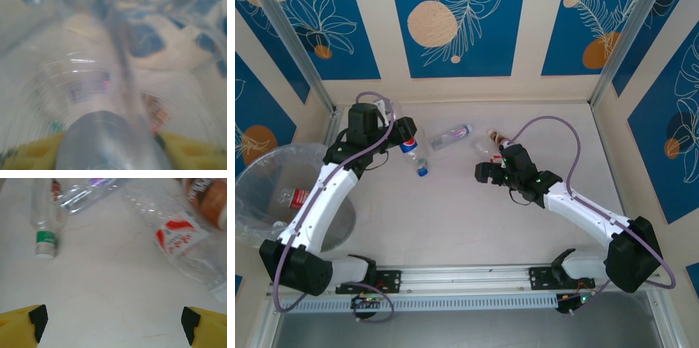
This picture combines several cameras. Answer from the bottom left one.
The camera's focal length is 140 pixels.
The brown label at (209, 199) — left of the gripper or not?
no
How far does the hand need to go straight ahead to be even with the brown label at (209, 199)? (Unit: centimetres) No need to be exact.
approximately 14 centimetres
